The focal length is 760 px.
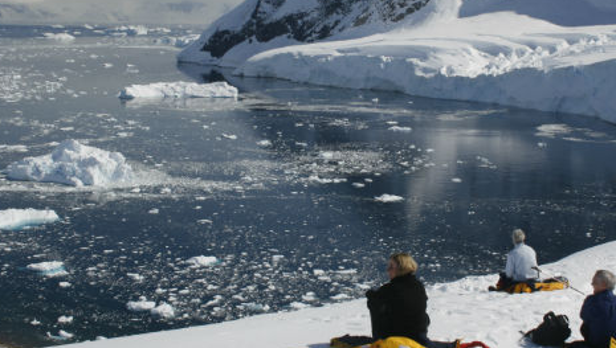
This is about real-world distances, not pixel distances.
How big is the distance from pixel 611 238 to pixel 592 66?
76.2 feet

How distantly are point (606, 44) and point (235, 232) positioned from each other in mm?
31846

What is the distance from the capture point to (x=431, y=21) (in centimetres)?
6007

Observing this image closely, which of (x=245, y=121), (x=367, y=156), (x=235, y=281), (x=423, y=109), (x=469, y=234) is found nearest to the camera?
(x=235, y=281)

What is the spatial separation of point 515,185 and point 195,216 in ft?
30.7

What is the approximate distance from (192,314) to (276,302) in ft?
4.42

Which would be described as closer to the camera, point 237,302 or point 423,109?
point 237,302

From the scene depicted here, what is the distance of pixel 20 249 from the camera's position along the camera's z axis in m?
14.9

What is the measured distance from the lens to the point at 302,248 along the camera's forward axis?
1524 cm

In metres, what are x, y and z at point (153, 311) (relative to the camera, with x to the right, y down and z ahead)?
(-2.35, 2.09, 11.85)

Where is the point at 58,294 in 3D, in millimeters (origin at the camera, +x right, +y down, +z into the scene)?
(-4025, 1946, 12691)

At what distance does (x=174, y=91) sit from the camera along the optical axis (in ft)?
142

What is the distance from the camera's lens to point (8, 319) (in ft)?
38.5

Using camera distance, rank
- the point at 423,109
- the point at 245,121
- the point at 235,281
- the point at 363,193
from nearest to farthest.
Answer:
the point at 235,281 < the point at 363,193 < the point at 245,121 < the point at 423,109

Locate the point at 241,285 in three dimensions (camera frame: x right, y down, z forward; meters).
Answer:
(-1.11, 1.88, 13.08)

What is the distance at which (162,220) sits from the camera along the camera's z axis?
1701 cm

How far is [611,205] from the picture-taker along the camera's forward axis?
761 inches

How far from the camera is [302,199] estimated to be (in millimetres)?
19423

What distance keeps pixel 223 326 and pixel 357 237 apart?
24.0ft

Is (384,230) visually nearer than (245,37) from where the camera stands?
Yes

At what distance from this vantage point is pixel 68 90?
42727mm

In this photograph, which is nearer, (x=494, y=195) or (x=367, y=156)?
(x=494, y=195)

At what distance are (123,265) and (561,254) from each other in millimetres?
8470
